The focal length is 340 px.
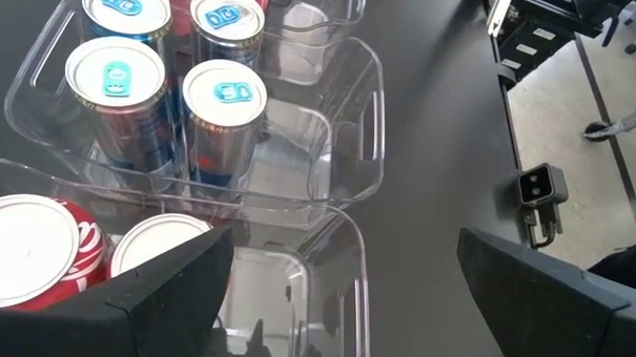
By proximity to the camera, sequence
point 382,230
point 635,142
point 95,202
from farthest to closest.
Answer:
point 635,142 → point 382,230 → point 95,202

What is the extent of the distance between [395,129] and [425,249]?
15.3 centimetres

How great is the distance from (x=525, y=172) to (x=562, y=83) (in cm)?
215.5

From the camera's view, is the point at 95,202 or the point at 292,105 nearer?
the point at 95,202

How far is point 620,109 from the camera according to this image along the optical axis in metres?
2.148

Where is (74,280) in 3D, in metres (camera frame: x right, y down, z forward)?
(-0.121, 0.051, 0.167)

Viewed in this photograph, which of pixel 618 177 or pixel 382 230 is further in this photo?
pixel 618 177

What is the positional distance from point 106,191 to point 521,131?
1.973 metres

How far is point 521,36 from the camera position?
0.708 meters

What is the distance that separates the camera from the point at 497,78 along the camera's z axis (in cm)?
53.8

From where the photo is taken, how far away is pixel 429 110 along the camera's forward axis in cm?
46.2

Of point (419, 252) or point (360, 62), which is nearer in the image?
point (360, 62)

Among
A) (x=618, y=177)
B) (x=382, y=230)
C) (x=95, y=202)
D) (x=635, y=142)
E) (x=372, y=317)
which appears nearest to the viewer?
(x=95, y=202)

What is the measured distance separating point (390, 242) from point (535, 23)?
24.28 inches

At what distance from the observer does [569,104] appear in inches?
79.42

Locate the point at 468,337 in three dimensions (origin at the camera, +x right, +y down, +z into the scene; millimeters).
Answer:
(152, 162, 340)

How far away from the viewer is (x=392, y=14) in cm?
52.9

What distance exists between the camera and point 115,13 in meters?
0.216

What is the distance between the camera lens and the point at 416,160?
0.418 meters

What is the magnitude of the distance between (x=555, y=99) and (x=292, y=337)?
2310mm

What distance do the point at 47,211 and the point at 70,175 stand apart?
14.4 centimetres

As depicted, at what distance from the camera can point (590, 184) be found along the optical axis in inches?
69.39

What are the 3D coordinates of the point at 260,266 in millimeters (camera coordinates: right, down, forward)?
(-53, 81, 311)
